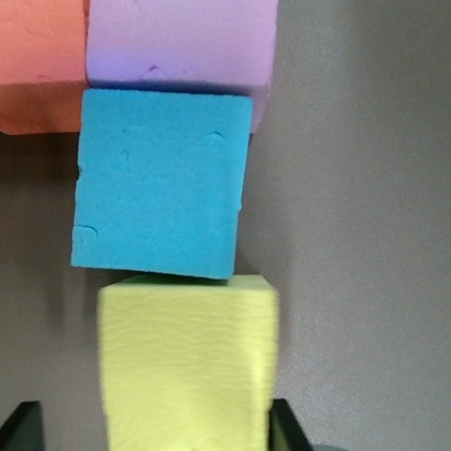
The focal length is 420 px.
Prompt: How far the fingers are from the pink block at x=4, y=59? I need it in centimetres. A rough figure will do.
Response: The fingertips are 14 cm from the pink block at x=4, y=59.

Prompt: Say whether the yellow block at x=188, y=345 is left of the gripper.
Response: Nope.

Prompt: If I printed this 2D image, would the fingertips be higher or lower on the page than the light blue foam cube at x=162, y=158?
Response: In the 2D image, the fingertips appear lower than the light blue foam cube at x=162, y=158.

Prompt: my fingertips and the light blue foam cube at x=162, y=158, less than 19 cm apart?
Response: Yep.

